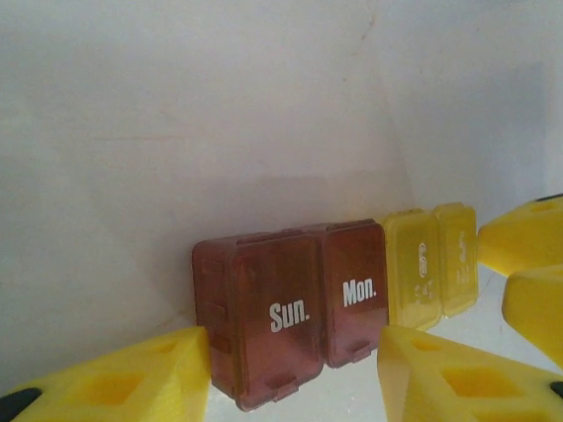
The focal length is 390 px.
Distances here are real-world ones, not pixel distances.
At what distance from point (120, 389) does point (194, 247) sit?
0.127 ft

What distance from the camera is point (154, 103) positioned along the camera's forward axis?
0.098 m

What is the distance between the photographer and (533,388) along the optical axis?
0.063 m

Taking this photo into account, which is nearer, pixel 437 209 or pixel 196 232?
pixel 196 232

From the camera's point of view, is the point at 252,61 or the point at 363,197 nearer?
the point at 252,61

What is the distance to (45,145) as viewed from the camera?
8.3 cm

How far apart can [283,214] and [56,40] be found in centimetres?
7.5

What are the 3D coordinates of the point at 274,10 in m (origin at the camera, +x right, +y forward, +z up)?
(-0.002, 0.121, 0.064)

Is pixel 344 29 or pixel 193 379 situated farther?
pixel 344 29

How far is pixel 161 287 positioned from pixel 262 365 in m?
0.032

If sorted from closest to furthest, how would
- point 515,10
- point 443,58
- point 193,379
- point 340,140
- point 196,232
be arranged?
point 193,379, point 196,232, point 340,140, point 443,58, point 515,10

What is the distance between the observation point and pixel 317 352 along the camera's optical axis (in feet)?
0.331

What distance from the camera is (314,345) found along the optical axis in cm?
10.0

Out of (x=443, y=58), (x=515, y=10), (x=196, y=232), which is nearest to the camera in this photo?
(x=196, y=232)

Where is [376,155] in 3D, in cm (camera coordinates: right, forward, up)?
(3.8, 15.3, 2.2)

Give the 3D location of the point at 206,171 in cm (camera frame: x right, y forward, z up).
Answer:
(-2.1, 10.7, 1.1)

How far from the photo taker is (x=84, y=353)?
0.089 meters

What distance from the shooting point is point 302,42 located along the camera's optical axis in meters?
0.129

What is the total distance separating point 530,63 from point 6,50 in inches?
11.80

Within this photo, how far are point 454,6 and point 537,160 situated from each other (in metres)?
0.136

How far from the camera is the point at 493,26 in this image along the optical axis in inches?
8.74

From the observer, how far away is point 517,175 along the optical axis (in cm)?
24.5

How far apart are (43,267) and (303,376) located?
0.065m
